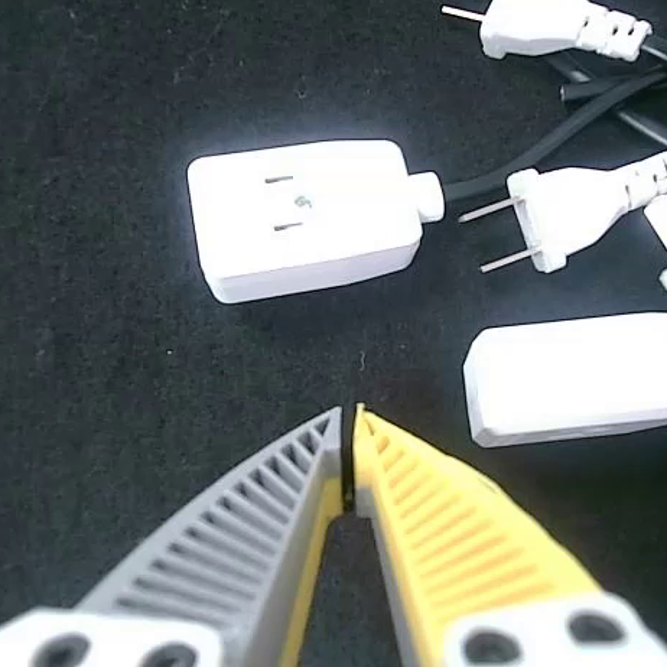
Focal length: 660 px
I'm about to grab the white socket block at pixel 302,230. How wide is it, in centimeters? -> 3.3 cm
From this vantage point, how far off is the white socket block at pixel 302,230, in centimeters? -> 14.3 cm
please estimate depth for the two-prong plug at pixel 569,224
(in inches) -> 5.9 in
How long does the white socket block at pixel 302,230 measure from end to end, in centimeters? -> 5.6 cm
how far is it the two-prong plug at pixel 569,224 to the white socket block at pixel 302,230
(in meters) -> 0.060 m
